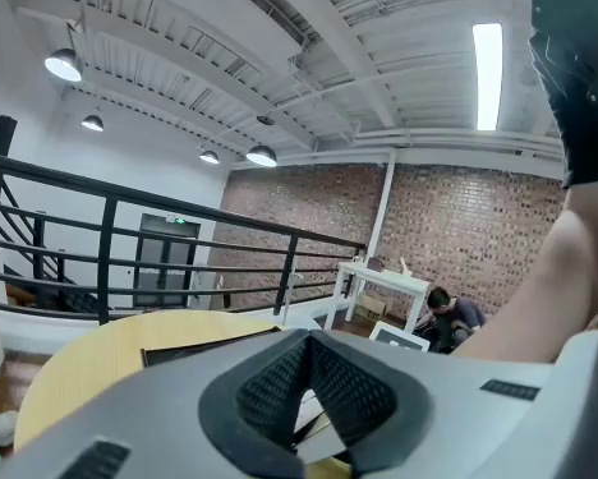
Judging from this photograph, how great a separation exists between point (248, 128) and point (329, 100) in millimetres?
3310

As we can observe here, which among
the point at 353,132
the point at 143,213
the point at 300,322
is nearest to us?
the point at 300,322

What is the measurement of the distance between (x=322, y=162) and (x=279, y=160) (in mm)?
1913

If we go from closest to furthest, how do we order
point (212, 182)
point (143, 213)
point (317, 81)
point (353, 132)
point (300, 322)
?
point (300, 322)
point (317, 81)
point (353, 132)
point (143, 213)
point (212, 182)

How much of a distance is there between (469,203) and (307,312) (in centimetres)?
340.6

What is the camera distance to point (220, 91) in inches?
122.59

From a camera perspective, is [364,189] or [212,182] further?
[212,182]

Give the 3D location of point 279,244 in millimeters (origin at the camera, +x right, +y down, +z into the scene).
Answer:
(-610, 159, 5926)

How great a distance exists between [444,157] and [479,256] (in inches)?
78.82

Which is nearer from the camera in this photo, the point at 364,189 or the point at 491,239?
the point at 491,239

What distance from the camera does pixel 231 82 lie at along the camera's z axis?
3120 mm

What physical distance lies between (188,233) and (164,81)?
5.964m

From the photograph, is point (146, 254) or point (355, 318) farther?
point (146, 254)

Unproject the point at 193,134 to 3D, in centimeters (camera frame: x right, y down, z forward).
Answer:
(-435.5, -424.2, 682.2)

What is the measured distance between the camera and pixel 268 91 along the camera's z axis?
349.5 centimetres

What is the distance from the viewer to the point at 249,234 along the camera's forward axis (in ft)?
22.641

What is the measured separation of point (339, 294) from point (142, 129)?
27.772ft

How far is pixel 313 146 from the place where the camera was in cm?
525.6

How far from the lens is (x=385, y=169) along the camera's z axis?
12.893ft

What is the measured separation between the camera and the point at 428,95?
2.347 metres

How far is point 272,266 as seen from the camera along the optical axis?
19.198ft

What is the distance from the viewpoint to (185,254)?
8529 millimetres

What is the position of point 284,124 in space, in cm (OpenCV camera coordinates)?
(-39.4, -287.4, 439.3)
